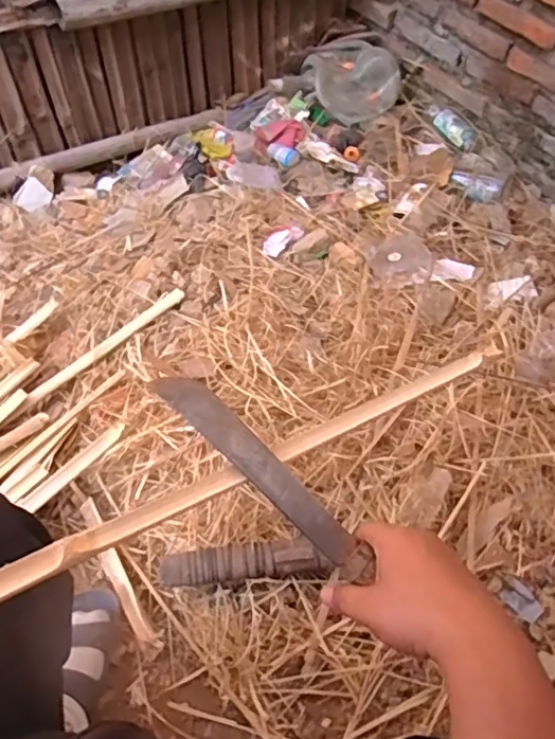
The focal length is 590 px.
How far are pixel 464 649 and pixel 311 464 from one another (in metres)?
0.513

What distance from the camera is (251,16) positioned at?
55.18 inches

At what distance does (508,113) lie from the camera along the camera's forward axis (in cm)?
132.1

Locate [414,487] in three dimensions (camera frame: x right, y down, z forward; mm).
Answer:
(199, 171, 859)

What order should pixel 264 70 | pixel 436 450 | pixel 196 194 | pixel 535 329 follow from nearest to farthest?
pixel 436 450, pixel 535 329, pixel 196 194, pixel 264 70

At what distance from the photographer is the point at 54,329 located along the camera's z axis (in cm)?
107.9

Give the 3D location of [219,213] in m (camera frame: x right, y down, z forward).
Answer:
(-0.124, -0.335, 1.270)

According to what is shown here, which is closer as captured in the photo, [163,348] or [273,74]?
[163,348]

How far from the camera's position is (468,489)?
34.19 inches

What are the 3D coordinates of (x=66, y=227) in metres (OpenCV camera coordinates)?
(-0.443, -0.298, 1.242)

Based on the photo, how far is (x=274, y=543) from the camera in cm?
82.1

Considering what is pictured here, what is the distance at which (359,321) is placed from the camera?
39.23 inches

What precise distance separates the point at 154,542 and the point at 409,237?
2.505 ft

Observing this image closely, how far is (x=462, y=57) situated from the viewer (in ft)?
4.508

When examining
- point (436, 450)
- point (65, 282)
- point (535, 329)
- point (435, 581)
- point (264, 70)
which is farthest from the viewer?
point (264, 70)

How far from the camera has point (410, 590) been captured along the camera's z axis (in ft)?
1.313

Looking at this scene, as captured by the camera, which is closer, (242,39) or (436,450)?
(436,450)

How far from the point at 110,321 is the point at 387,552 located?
31.06 inches

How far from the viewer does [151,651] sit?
0.765 metres

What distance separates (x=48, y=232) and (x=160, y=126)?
0.408 metres

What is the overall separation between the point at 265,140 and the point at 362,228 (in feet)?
1.228

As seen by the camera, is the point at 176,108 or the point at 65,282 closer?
the point at 65,282

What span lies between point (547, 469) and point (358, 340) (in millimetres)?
342
